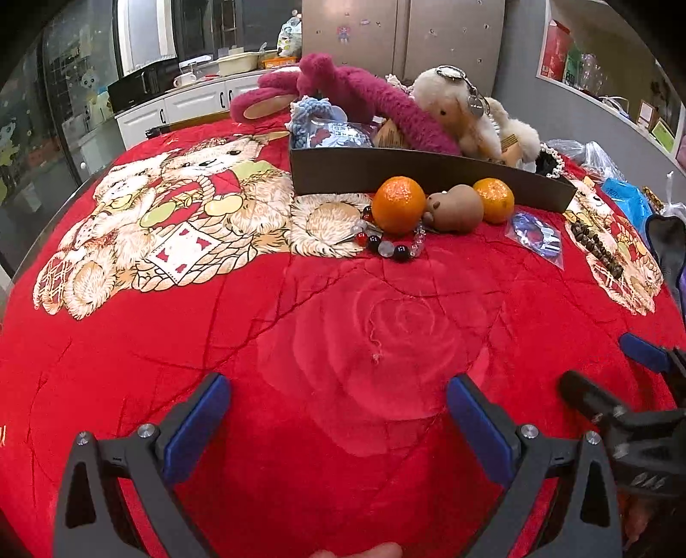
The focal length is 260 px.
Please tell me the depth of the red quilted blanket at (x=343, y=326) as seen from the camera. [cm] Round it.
13 centimetres from the camera.
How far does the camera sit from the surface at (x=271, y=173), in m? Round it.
The depth is 0.22 metres.
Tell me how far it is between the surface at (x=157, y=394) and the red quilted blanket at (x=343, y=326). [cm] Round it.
That's roughly 10 centimetres.
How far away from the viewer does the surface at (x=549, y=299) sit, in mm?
141 millimetres.
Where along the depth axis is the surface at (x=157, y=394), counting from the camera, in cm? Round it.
Its depth is about 10 centimetres.
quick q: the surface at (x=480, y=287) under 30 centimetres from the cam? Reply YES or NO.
YES.
